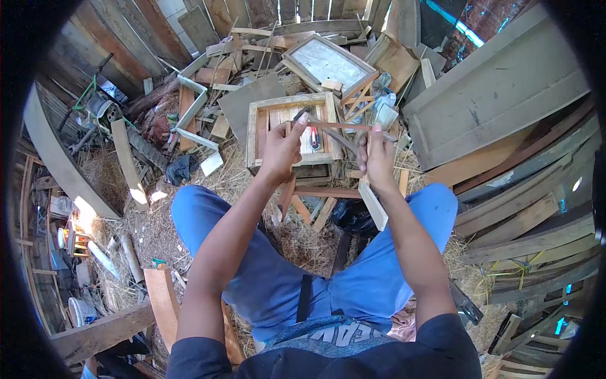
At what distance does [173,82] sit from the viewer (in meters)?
0.93

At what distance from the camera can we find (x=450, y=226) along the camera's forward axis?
14.68 inches

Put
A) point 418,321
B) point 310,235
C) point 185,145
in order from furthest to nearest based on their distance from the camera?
point 185,145, point 310,235, point 418,321

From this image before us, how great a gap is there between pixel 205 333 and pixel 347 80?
825 mm

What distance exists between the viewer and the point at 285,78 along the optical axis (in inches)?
36.65

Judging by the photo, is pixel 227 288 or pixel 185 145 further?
pixel 185 145

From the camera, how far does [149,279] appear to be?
387 millimetres

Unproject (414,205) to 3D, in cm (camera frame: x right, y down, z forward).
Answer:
(24.8, 2.6, 41.9)

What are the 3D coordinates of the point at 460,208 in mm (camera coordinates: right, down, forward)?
(684, 61, 691)

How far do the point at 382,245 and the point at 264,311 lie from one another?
0.33 meters

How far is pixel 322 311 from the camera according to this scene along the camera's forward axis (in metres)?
0.39

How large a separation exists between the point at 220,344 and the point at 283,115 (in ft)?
2.16

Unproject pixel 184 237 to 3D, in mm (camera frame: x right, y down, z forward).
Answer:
(-274, 93, 352)

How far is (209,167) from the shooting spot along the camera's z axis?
88.0 cm

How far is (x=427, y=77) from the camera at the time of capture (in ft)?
2.21

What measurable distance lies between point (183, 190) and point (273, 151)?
9.00 inches

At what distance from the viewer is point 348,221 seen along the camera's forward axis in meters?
0.72

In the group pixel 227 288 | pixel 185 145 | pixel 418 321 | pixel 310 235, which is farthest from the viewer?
pixel 185 145

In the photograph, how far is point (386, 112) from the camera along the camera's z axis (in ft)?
2.71

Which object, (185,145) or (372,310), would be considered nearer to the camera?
(372,310)

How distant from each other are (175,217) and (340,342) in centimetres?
42.3

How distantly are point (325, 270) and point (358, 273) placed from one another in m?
0.35
